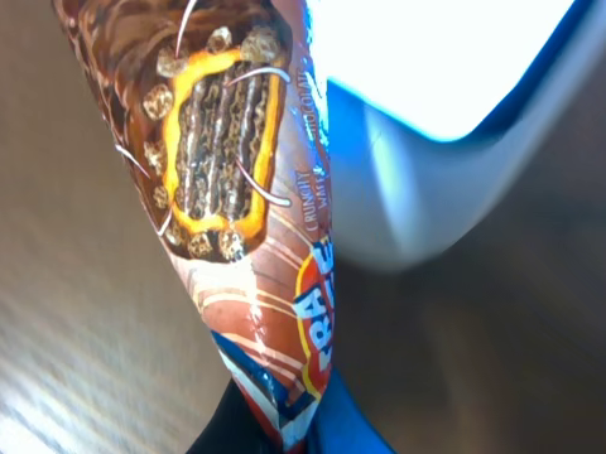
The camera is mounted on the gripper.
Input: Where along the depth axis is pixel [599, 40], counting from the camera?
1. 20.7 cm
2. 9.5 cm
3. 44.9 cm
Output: 1. 20.7 cm
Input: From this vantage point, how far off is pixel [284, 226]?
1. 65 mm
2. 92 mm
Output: 1. 65 mm
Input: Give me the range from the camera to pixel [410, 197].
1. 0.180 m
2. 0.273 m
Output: 1. 0.180 m
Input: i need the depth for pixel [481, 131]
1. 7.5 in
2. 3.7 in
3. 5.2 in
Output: 1. 7.5 in
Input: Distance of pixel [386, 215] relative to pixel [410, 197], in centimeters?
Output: 1.4 cm
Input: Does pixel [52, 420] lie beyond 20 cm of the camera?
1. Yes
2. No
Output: 2. No
